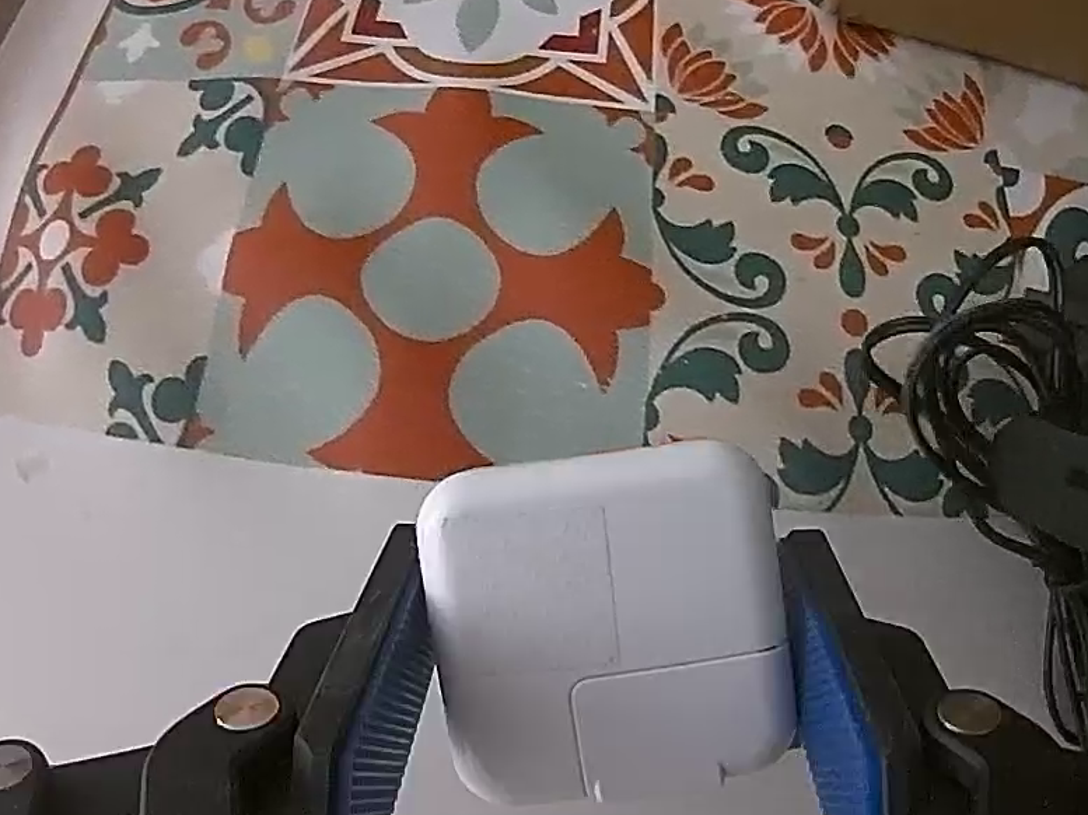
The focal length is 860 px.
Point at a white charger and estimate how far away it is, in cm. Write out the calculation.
Position in the image: (608, 618)
Edges: (433, 650), (785, 607)
Size in pixels = √((785 − 433)² + (650 − 607)²) = 355 px
True size ≈ 4.3 cm
Depth = focal length × true size ÷ size in pixels = 860 × 4.3 ÷ 355 = 10.4 cm
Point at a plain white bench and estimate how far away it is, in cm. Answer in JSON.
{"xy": [168, 614], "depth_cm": 14.5}
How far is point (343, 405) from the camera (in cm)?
16.5
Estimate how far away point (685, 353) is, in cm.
17.6
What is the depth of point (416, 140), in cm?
19.1
